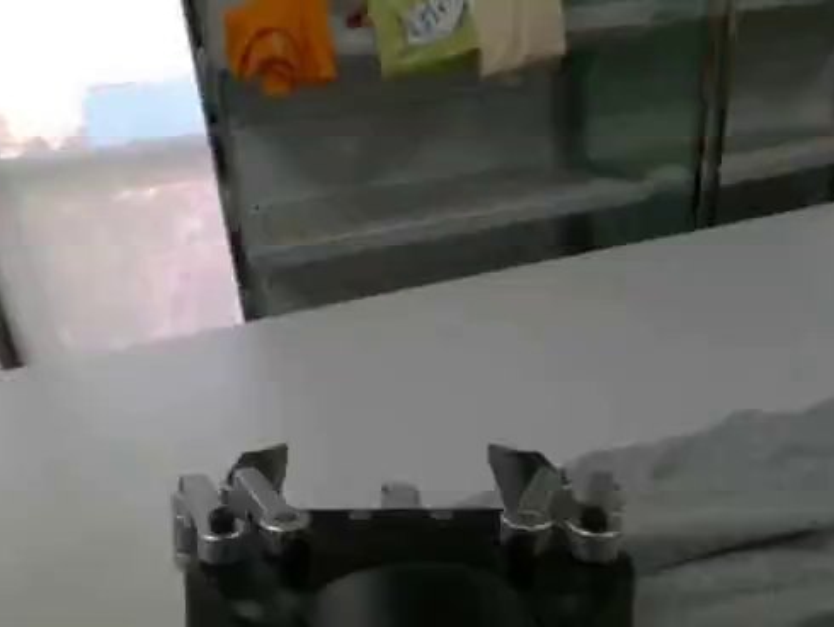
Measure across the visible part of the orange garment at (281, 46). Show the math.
True size: about 18.4 cm
Endpoints: (226, 50), (332, 43)
Size in the image = sqrt((332 - 226)^2 + (50 - 43)^2) = 106 px
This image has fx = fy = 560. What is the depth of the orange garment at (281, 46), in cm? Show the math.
Distance = focal length * true size / size in the image = 560 * 18.4 / 106 = 97.2 cm
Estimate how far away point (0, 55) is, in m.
1.393
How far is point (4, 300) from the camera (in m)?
1.588
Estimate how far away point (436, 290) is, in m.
0.580
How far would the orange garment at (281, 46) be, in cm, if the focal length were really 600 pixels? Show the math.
Distance = focal length * true size / size in the image = 600 * 18.4 / 106 = 104.2 cm
